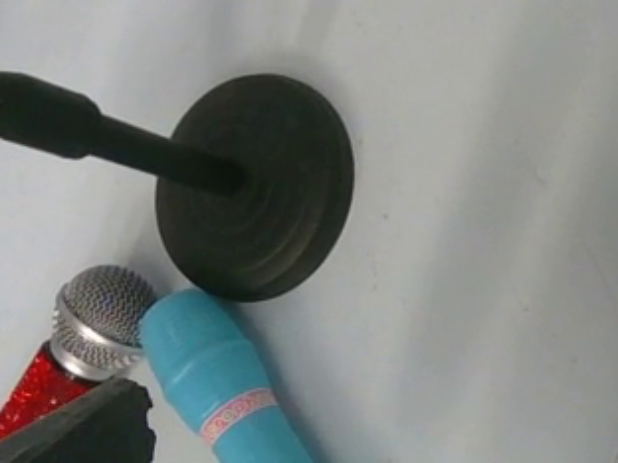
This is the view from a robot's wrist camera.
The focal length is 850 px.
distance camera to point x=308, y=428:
38.4 cm.
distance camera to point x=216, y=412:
36.5 cm.
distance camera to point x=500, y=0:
36.7 cm.
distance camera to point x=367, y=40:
40.3 cm.
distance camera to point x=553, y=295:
33.0 cm.
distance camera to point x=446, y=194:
36.6 cm.
